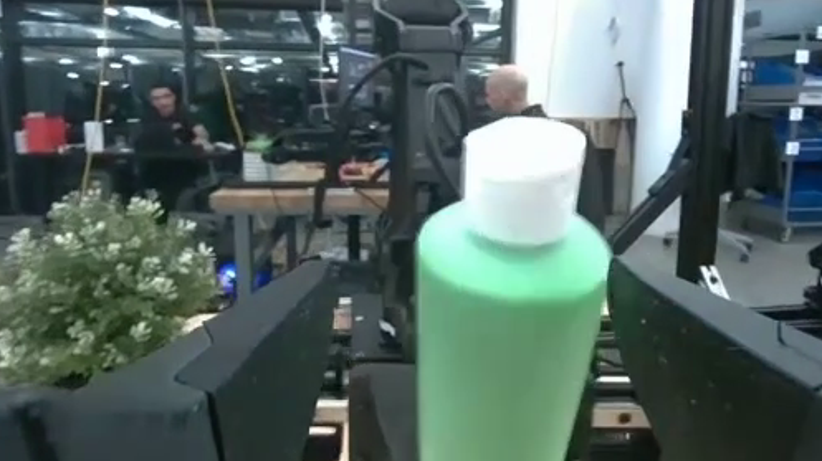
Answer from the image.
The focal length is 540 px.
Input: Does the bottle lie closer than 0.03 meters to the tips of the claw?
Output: yes
